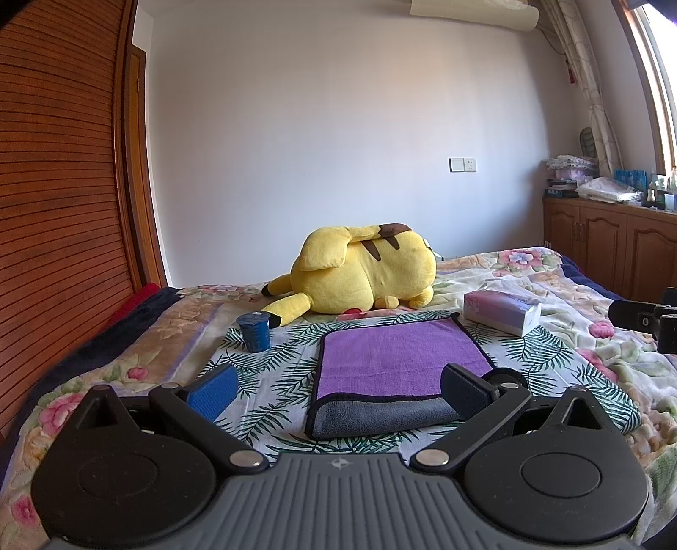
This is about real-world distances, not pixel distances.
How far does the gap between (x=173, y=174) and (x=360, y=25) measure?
1.51 meters

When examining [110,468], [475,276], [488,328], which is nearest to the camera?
[110,468]

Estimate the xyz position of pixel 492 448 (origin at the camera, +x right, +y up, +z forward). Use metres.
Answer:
(0.035, -0.036, 0.060)

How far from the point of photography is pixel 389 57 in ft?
4.87

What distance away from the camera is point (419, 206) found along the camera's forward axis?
1.78 metres

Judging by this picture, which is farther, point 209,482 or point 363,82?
point 363,82

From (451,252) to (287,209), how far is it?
1.03 m

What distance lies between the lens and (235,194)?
1.76 meters

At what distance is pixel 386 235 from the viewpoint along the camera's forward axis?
2.720ft

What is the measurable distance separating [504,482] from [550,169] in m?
2.19

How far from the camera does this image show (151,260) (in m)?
1.71

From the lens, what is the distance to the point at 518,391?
3.40 inches

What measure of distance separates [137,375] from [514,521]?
66.4 cm

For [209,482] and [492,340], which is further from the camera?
[492,340]

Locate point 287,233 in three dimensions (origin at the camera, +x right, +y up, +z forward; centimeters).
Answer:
(-32.2, 35.4, 183.7)

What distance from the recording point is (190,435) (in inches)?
2.62

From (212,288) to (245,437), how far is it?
0.80 m

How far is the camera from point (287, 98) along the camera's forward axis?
1575mm

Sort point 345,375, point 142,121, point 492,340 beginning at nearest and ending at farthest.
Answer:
point 345,375 → point 492,340 → point 142,121

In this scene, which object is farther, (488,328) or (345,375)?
(488,328)

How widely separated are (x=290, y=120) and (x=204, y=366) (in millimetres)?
1549

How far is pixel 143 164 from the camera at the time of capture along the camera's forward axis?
158.5 cm

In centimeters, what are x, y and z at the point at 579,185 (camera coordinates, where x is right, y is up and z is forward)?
(137.0, 62.3, 135.8)
